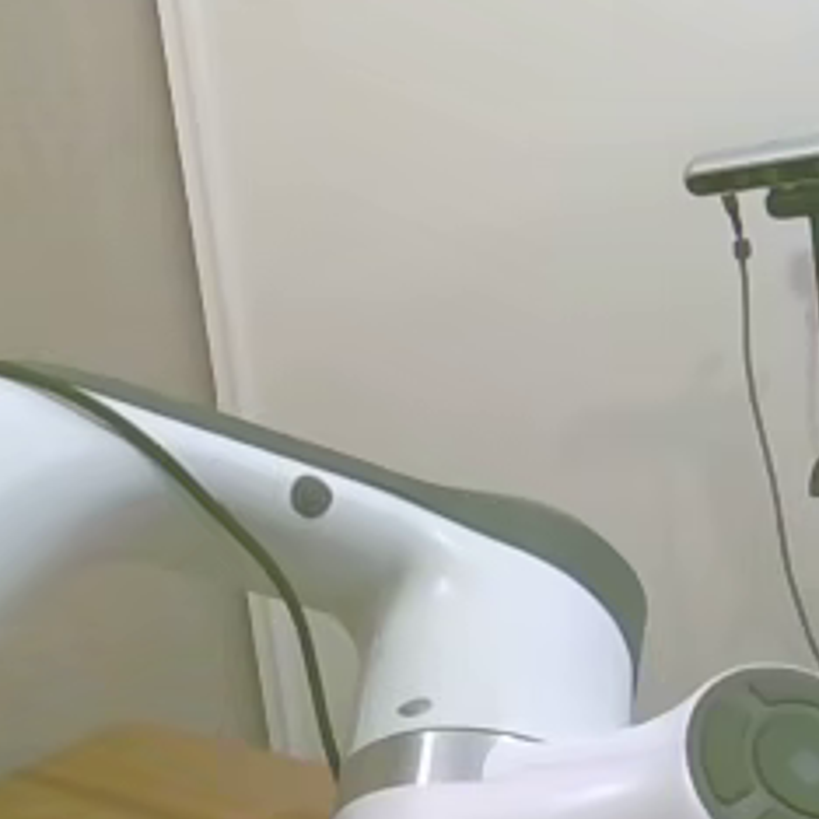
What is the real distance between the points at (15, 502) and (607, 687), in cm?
20.0
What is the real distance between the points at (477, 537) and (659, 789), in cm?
11.9
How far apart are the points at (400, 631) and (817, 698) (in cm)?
13.6
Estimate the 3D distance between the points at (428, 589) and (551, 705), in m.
0.06
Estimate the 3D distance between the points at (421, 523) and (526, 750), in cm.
9.3
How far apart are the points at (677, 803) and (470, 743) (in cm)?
6.8
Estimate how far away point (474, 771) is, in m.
0.41
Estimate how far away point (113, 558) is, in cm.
45.1
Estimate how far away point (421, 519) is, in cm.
46.7
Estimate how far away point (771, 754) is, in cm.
37.9
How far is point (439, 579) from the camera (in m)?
0.46
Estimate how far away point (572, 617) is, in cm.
45.5
